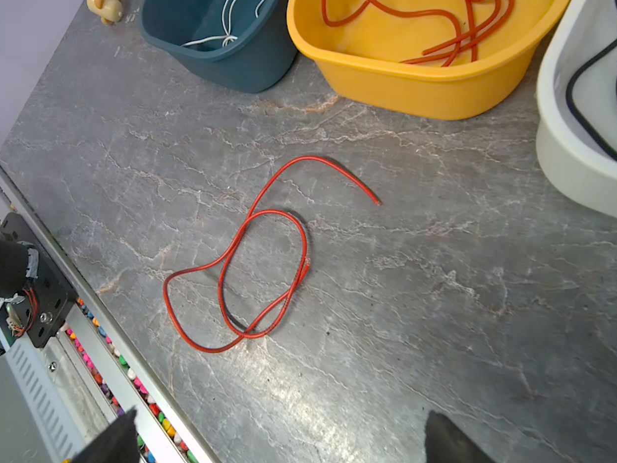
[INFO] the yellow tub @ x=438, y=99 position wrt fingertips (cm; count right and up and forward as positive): 9.9, 6.9, 15.6
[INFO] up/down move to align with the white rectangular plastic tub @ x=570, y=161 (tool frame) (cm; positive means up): 5.0
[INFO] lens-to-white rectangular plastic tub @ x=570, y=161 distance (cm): 15.1
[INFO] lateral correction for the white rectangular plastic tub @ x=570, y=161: right
